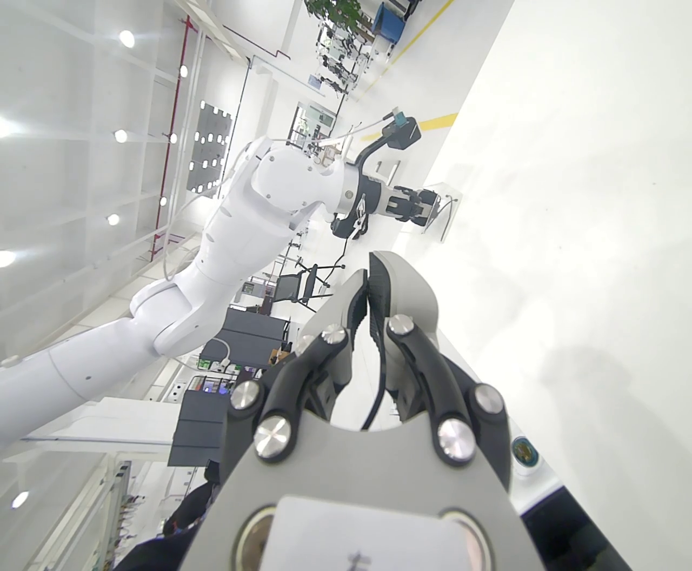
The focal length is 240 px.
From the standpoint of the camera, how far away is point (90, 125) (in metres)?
4.383

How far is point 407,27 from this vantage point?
4.097m

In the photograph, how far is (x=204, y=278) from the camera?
0.368 meters

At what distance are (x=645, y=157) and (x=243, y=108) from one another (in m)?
7.984

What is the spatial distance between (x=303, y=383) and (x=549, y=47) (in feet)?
1.645

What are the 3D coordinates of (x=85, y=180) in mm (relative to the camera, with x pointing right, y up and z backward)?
(-5314, 1628, -4539)

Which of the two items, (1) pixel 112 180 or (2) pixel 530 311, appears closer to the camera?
(2) pixel 530 311

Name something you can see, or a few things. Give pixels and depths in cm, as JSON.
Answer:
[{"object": "box", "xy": [445, 195], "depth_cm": 44.4}]

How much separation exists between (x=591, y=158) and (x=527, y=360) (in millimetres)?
208

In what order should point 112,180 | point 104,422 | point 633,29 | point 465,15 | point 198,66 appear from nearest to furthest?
point 633,29 < point 465,15 < point 104,422 < point 112,180 < point 198,66

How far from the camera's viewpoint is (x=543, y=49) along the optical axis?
1.115 feet

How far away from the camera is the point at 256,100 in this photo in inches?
245.11

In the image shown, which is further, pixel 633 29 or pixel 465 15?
pixel 465 15

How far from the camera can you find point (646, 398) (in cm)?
15.9

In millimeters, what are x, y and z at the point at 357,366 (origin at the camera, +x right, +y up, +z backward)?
(-83, -863, -2080)

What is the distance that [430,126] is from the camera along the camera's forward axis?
7.270 ft

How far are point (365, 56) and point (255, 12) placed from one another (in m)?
2.856

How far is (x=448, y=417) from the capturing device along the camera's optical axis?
62mm
